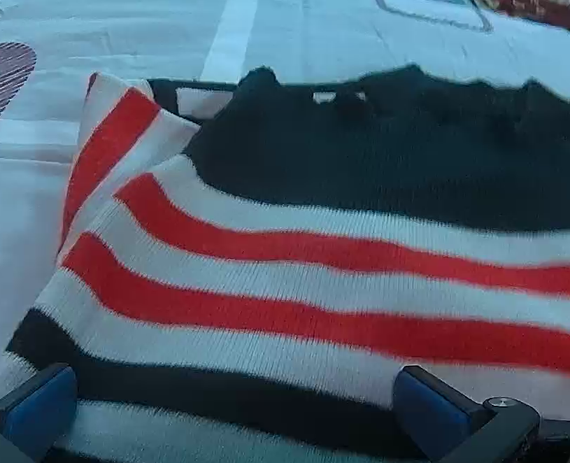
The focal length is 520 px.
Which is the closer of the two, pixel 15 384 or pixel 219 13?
pixel 15 384

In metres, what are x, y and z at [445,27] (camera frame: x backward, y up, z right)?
(-0.391, 0.166, 0.134)

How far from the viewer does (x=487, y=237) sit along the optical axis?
0.665ft

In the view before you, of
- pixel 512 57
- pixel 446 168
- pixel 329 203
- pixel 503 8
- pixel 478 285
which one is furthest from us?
pixel 503 8

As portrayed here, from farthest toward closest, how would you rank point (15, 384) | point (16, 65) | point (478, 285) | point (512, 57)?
1. point (512, 57)
2. point (16, 65)
3. point (478, 285)
4. point (15, 384)

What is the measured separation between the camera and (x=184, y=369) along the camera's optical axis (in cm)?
15.0

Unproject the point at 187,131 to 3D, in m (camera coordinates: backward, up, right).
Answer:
(-0.243, 0.048, -0.046)

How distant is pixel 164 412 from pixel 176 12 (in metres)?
0.32

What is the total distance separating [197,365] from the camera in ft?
0.50

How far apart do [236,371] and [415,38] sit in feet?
1.02

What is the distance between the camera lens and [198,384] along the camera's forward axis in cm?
14.6

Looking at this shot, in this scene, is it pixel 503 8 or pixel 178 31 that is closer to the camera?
pixel 178 31

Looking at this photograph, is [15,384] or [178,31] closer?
[15,384]

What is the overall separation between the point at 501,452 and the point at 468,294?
102 millimetres

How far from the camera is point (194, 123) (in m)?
0.26

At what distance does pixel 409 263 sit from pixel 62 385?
0.12 meters

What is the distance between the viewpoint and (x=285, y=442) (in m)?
0.14

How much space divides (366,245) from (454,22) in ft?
0.98

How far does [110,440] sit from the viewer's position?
0.13m

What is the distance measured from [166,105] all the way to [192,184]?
7.4 centimetres

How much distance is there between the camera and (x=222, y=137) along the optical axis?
23.1 centimetres

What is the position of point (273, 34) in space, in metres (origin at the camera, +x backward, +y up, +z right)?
(-0.354, 0.140, -0.007)

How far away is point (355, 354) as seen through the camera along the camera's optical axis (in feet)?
0.52
